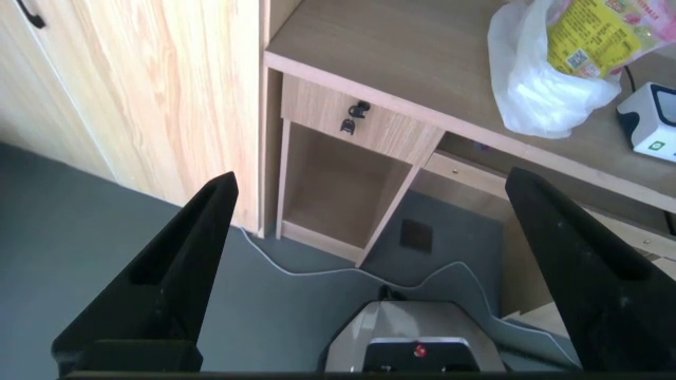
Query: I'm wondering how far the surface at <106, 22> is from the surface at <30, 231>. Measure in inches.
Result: Roughly 26.4 inches.
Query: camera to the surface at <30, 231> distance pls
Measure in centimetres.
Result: It's about 90.1 centimetres away.
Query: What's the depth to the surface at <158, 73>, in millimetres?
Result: Estimated at 598 millimetres.
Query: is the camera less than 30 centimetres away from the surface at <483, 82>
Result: No
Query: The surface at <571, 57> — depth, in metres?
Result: I'd say 0.514 metres.
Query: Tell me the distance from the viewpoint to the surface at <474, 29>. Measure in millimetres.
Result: About 659 millimetres from the camera.
